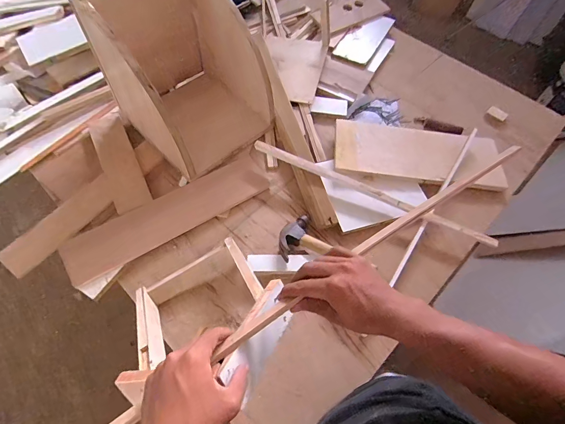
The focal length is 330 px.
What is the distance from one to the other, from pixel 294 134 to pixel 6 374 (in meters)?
1.475

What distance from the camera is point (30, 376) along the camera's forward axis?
131.9 cm

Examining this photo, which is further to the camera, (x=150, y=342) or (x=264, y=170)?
(x=264, y=170)

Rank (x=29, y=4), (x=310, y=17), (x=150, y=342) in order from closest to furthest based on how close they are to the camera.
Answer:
(x=150, y=342) → (x=310, y=17) → (x=29, y=4)

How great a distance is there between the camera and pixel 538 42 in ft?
5.305

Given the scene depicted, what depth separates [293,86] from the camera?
0.985 metres

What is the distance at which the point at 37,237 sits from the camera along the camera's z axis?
28.20 inches

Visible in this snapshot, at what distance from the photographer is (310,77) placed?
1003 mm

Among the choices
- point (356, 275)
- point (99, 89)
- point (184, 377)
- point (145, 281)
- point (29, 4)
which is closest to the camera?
point (184, 377)

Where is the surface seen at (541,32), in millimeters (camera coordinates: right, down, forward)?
(1219, -843, 1555)

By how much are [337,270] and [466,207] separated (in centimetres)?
60.8

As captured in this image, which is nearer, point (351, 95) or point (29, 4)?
point (351, 95)

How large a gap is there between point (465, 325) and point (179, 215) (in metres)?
0.636

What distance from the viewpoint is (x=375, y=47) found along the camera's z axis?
3.477ft

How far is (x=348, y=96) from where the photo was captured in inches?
38.09

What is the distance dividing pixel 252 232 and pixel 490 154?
0.667m

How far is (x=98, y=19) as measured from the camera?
0.630m

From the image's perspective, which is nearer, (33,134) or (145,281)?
(145,281)

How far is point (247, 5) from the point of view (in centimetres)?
118.0

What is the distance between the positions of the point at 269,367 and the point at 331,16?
113.6 cm

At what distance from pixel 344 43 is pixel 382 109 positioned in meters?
0.275

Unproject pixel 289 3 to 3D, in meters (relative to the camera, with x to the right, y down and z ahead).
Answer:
(0.024, -0.761, 1.206)

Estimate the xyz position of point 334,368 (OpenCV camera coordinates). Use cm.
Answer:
(10.0, 29.8, 63.1)
